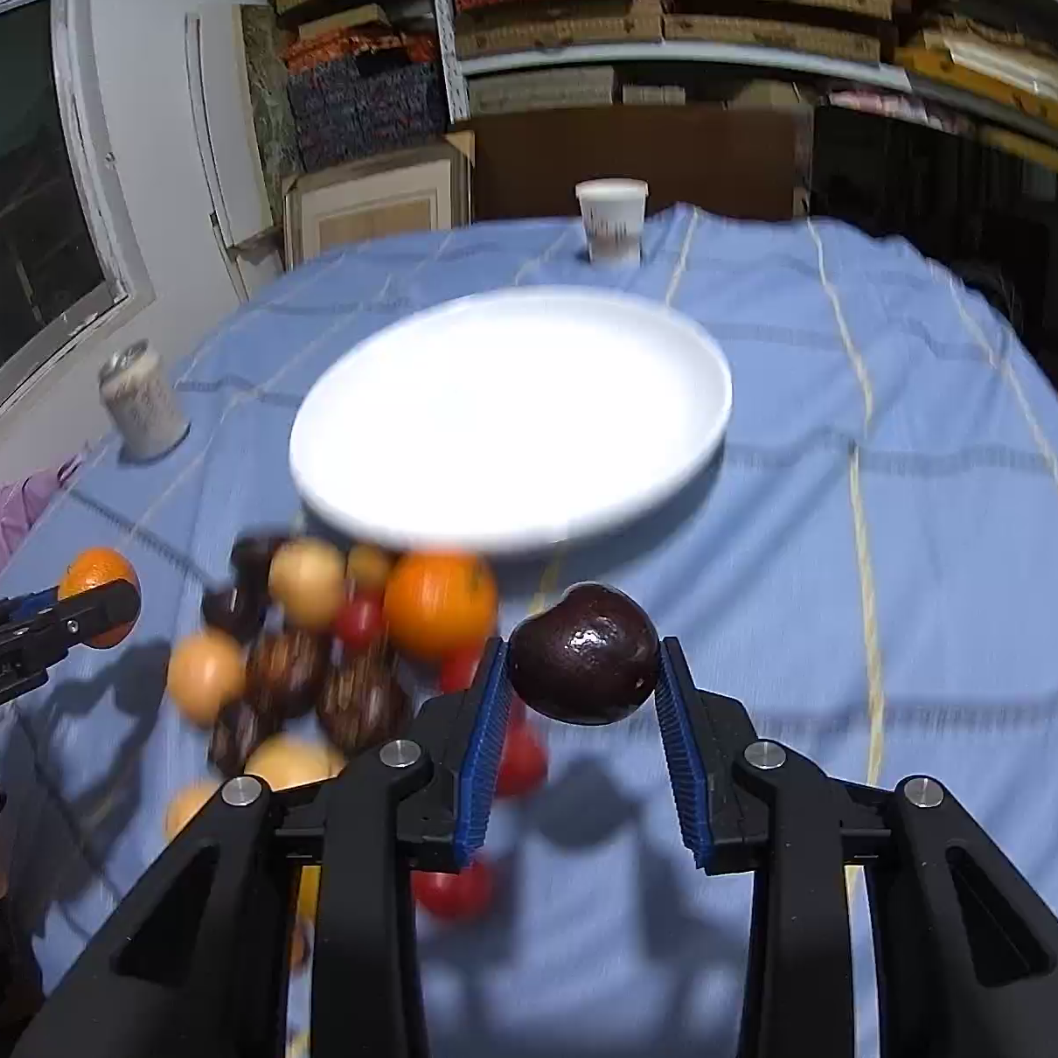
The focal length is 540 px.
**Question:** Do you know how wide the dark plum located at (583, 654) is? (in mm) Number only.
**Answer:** 32

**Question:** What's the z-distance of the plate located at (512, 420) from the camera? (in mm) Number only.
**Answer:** 319

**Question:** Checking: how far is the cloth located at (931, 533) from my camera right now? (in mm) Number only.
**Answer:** 235

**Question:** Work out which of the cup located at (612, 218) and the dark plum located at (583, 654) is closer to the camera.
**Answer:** dark plum

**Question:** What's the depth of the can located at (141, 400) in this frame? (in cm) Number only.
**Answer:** 31.2

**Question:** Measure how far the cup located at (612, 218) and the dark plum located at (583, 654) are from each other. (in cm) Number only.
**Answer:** 48.6

